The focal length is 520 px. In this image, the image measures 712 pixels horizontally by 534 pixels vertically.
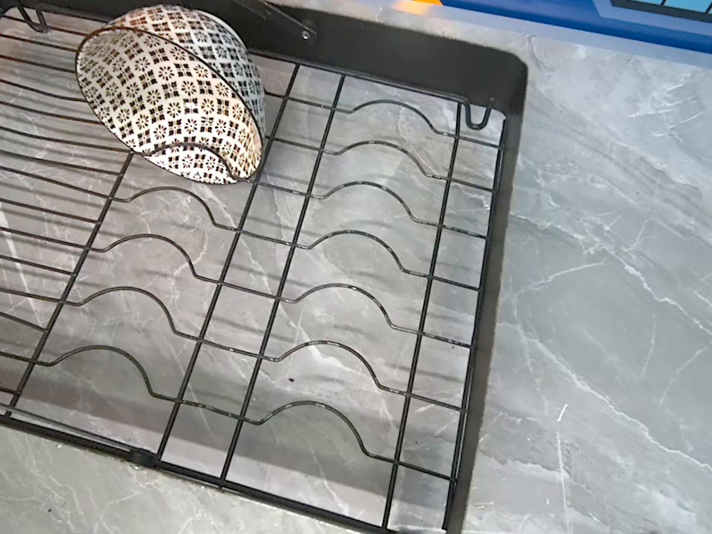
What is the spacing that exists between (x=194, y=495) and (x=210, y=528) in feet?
0.064

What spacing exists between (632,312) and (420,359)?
5.95 inches

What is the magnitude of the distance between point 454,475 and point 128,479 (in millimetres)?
190

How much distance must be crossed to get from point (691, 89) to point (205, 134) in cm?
39.2

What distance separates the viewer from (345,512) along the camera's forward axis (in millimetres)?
300

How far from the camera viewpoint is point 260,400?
1.042ft

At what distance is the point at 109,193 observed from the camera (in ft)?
1.237

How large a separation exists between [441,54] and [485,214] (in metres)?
0.109

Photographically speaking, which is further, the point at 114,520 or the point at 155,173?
the point at 155,173

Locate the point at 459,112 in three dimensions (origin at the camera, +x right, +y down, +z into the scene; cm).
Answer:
(7.8, -10.7, 38.4)

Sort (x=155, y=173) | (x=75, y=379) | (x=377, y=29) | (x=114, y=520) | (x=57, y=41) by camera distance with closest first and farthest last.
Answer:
(x=114, y=520) → (x=75, y=379) → (x=377, y=29) → (x=155, y=173) → (x=57, y=41)

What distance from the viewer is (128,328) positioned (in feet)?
1.106

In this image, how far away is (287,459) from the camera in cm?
30.8

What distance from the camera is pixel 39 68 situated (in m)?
0.422

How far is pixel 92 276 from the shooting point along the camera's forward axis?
352 millimetres

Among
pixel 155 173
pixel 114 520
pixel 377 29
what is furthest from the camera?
pixel 155 173

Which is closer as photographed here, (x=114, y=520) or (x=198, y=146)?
(x=114, y=520)

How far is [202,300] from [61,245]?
0.109m

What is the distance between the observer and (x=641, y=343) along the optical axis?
1.110 feet

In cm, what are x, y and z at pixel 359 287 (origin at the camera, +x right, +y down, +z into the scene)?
(0.3, 1.2, 34.3)

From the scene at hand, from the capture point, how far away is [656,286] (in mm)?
354

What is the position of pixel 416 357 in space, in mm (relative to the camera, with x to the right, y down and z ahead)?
(38, 53, 324)

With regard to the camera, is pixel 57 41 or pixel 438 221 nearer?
pixel 438 221
